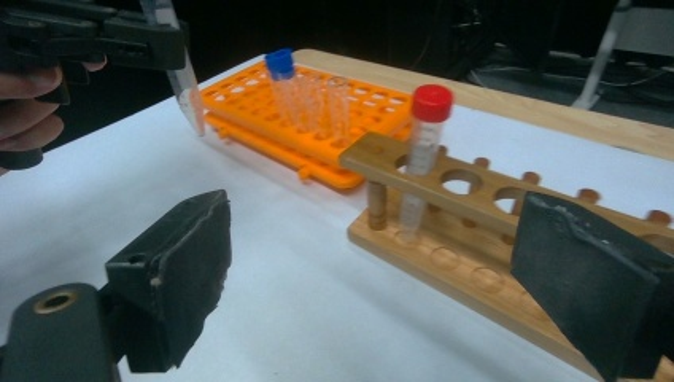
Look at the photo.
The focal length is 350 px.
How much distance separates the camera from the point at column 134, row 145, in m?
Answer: 0.435 metres.
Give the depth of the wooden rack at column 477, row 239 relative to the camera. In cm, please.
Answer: I'd estimate 24.7 centimetres.
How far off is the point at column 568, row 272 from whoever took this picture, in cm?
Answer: Around 7.4 centimetres.
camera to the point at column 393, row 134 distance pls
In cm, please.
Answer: 32.4 centimetres from the camera.
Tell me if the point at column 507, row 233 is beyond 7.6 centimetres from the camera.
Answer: yes
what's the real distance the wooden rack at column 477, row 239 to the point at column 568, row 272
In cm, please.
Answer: It comes to 18.1 centimetres.
